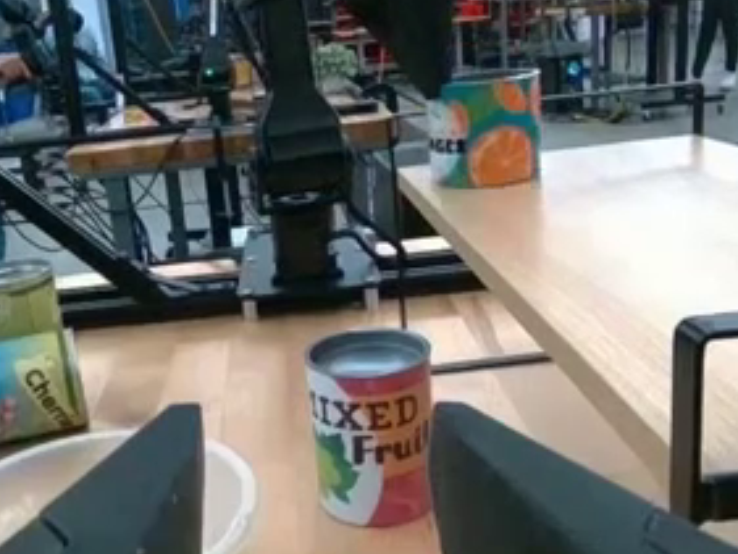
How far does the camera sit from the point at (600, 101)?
Depth: 173.9 in.

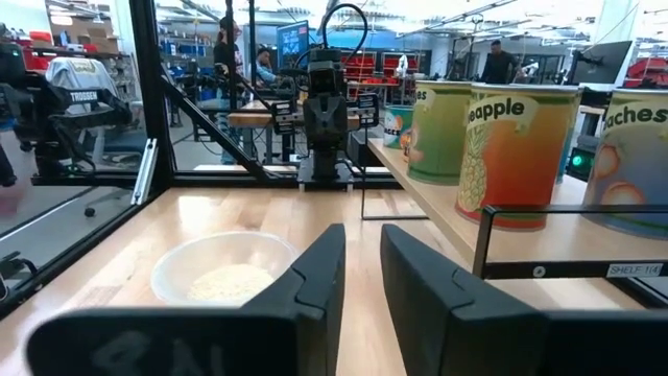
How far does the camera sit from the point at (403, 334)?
Depth: 3.5 in.

